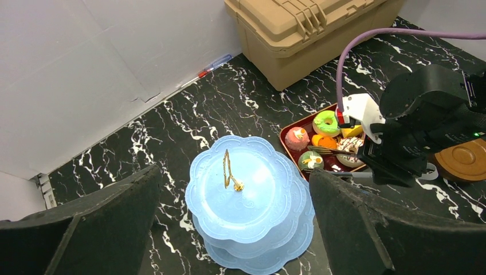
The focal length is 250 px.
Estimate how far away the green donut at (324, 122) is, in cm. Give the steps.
Actual size ~ 6.4 cm
Opposite edges: (321, 111), (329, 136)
Size in the image = sqrt((329 - 321)**2 + (136 - 111)**2) = 26 px
Depth = focal length * actual size / size in the image = 250 * 6.4 / 26 = 61.5 cm
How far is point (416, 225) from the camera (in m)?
0.062
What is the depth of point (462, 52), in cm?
65.2
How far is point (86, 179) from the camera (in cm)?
64.9
